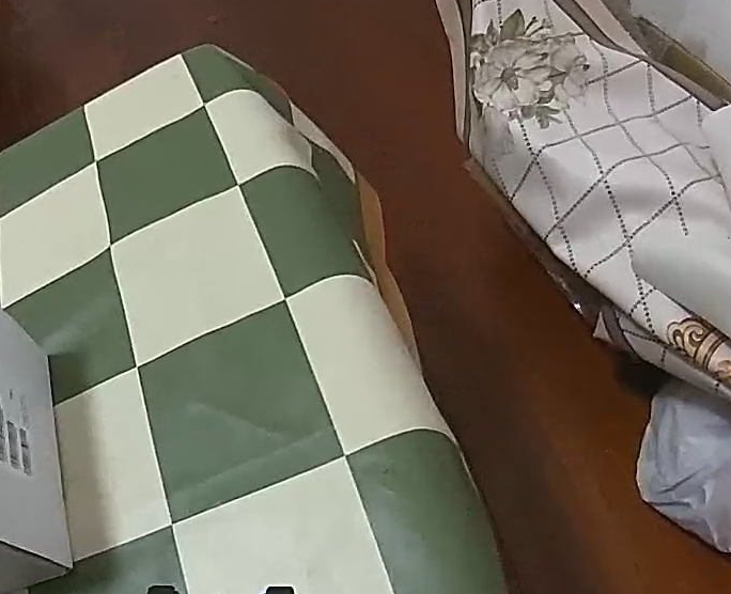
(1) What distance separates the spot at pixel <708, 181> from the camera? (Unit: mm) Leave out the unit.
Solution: 548
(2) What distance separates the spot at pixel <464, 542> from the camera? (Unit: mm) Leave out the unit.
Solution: 225
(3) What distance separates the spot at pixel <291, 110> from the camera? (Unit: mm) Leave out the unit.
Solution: 430
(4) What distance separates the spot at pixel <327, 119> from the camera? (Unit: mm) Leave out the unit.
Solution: 1032
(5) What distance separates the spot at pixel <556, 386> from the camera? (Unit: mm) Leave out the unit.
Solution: 719
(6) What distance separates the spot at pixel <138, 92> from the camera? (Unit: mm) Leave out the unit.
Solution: 412
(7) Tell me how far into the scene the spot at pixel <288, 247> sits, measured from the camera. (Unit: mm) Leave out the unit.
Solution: 310
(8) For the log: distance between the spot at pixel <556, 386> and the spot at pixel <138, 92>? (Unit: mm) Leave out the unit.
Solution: 529
